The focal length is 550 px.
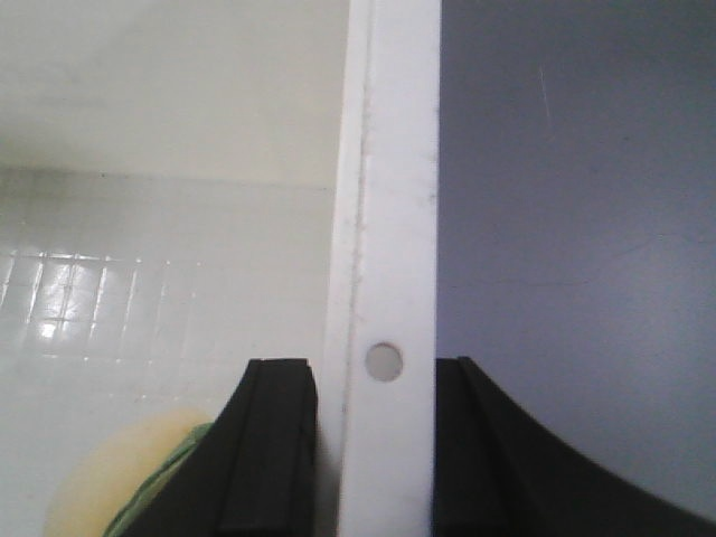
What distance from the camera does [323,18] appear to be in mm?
216

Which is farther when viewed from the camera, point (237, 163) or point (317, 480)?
point (237, 163)

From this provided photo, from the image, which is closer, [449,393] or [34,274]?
[449,393]

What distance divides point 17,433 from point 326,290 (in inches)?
7.59

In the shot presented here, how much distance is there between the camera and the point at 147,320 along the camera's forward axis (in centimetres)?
35.2

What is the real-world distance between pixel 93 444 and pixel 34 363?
0.08 m

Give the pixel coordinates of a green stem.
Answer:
[169,471]

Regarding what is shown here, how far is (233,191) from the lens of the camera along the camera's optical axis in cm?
42.0

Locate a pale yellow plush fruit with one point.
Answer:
(102, 482)

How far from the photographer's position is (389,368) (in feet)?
0.29

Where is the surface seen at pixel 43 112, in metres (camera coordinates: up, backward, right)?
(0.074, -0.301, -0.169)

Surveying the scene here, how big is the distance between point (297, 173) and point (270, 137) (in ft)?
0.23

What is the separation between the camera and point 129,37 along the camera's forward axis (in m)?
0.24

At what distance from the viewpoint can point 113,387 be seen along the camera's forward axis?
327 millimetres

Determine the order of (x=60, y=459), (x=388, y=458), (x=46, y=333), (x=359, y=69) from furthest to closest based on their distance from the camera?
1. (x=46, y=333)
2. (x=60, y=459)
3. (x=359, y=69)
4. (x=388, y=458)

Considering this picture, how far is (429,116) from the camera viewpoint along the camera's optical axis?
4.37 inches

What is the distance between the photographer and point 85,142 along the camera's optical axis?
0.35 metres

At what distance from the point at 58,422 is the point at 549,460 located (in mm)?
318

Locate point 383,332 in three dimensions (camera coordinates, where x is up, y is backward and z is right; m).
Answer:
(-0.014, -0.092, 0.004)
